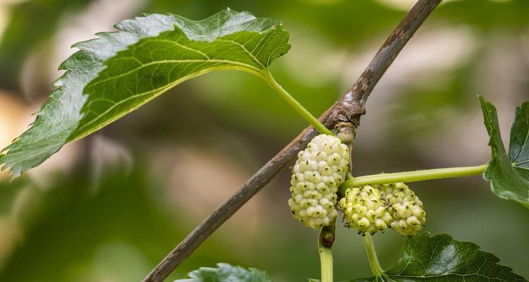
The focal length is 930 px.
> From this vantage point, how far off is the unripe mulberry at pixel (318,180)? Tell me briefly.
0.188 m.
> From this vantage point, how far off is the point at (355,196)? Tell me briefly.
0.187 m.
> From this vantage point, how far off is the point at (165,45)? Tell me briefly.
0.183 m.
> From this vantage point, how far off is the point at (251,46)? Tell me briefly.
0.196 m.
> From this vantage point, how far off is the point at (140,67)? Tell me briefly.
0.185 m.
